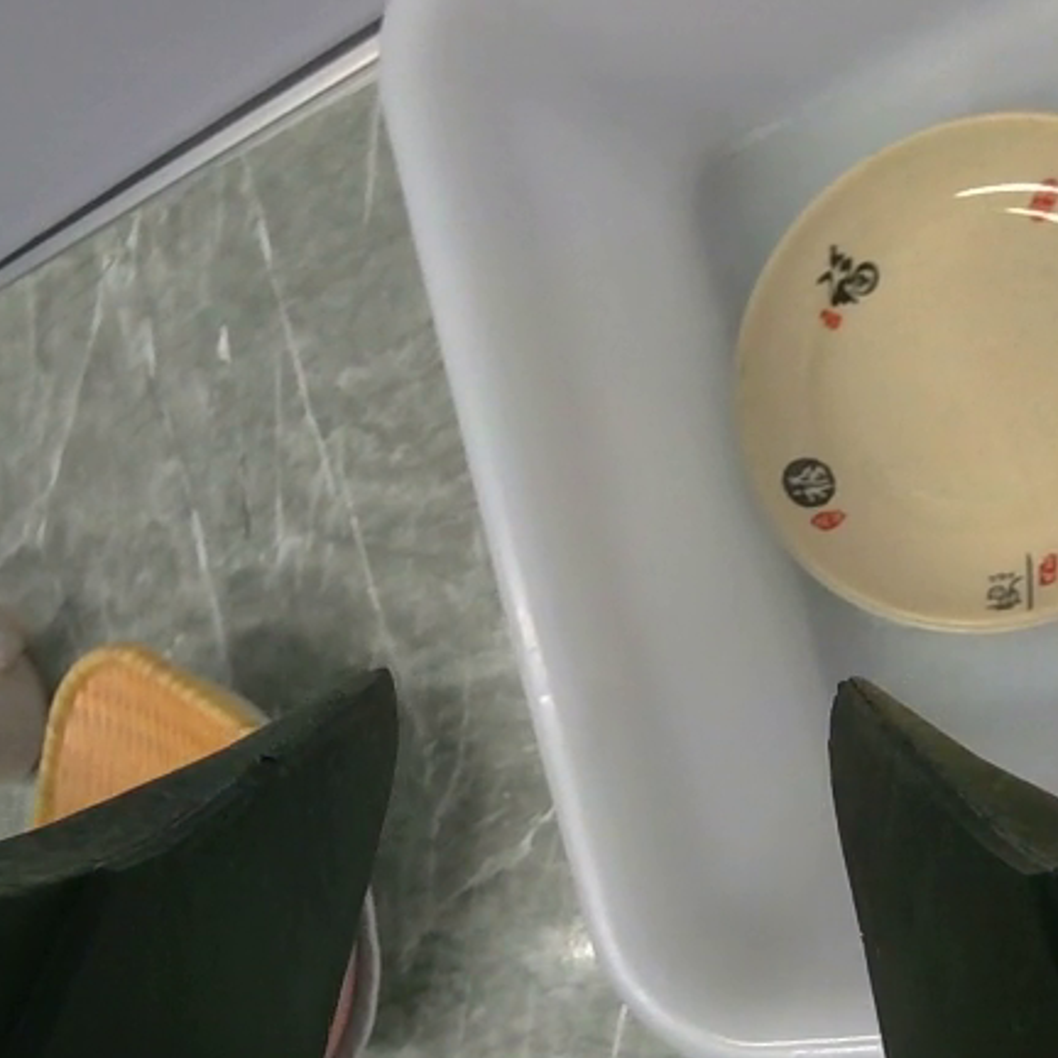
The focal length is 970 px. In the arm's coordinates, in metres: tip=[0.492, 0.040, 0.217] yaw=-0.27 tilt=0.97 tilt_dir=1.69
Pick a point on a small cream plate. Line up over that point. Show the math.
Small cream plate: pixel (1000, 351)
Going straight down, the gripper lands at: (916, 631)
Gap right in the picture ~ 0.028 m
Gap up in the picture ~ 0.089 m
Picture right, in the arm's axes = (cos(yaw), sin(yaw)) = (cos(-0.27), sin(-0.27)) = (0.964, -0.267)
Picture up, in the arm's axes = (-sin(yaw), cos(yaw)) = (0.267, 0.964)
Move = gap right * picture right + gap up * picture up = 0.028 * (0.964, -0.267) + 0.089 * (0.267, 0.964) = (0.051, 0.078) m
Goal = tip + move = (0.492, 0.040) + (0.051, 0.078) = (0.543, 0.118) m
Distance to move = sqrt(0.051**2 + 0.078**2) = 0.093 m
Lined up before moving (within 0.02 m)? 0.093 >= 0.02, so no
